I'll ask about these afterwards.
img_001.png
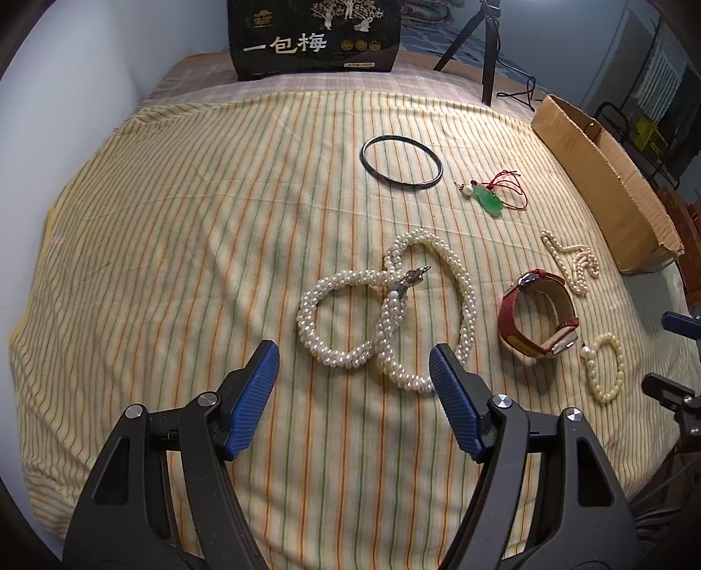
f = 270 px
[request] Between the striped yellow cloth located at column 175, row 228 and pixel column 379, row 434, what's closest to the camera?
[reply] pixel column 379, row 434
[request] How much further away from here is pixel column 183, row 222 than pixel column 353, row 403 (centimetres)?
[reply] ~3.6 cm
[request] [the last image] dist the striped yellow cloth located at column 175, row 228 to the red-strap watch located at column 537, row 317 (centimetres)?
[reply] ~25.6 cm
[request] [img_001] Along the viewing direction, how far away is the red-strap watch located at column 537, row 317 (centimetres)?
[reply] ~15.0 cm
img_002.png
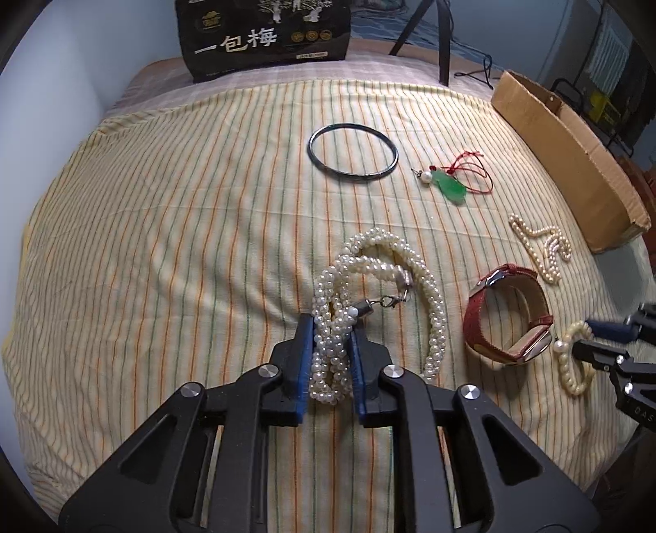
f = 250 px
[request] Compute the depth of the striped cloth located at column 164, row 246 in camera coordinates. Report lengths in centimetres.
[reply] ~13.5 cm
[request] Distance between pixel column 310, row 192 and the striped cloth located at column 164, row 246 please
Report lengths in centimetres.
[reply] ~10.0 cm
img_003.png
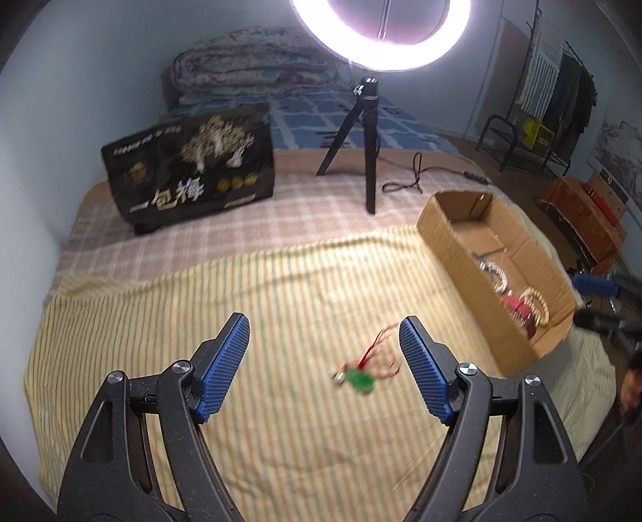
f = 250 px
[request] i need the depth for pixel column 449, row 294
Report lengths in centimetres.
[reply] ~28.1 cm
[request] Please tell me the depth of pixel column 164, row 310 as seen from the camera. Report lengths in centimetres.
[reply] ~22.6 cm
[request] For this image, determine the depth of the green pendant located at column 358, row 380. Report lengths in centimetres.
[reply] ~20.8 cm
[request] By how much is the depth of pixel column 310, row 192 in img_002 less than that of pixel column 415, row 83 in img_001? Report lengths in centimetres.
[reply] 14.7 cm
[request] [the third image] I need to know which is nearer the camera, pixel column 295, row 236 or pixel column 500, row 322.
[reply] pixel column 500, row 322
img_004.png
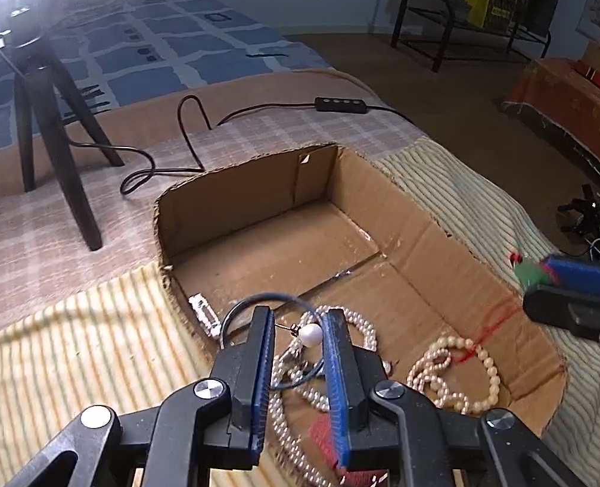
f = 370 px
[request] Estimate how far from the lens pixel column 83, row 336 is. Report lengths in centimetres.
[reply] ~21.7 cm
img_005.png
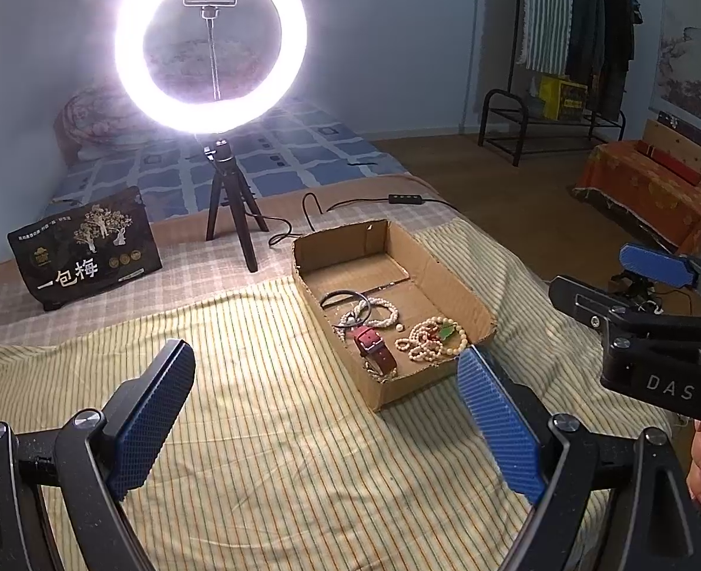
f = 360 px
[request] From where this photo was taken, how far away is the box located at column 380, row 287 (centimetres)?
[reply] ~52.2 cm
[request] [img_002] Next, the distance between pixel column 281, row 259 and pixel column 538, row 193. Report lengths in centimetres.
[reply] ~24.1 cm
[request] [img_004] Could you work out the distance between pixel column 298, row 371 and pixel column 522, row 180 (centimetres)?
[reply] ~115.8 cm
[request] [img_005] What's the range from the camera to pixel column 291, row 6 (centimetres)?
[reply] ~37.4 cm
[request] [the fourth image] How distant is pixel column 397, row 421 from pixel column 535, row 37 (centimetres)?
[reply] ~313.2 cm
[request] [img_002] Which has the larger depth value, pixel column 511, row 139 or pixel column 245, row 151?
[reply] pixel column 511, row 139
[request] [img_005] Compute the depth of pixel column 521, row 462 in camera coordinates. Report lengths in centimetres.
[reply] ~7.7 cm
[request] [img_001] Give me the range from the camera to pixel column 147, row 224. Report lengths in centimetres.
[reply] ~15.7 cm
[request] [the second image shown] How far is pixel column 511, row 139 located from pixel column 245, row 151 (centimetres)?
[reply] ~29.0 cm
